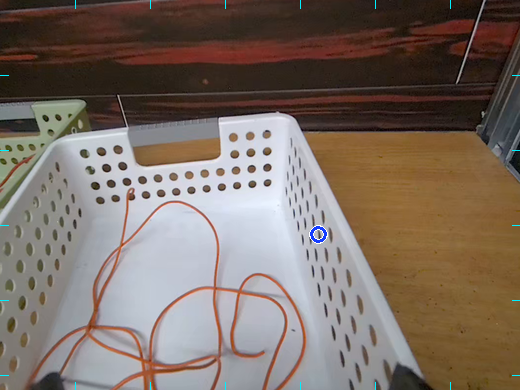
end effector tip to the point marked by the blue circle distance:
5 in
